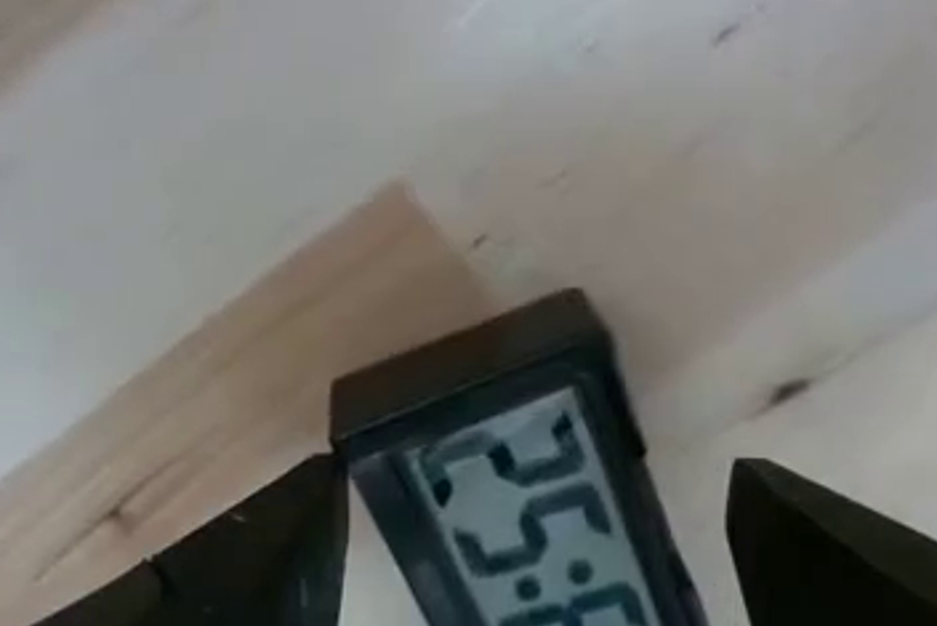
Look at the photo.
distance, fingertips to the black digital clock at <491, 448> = 14 millimetres
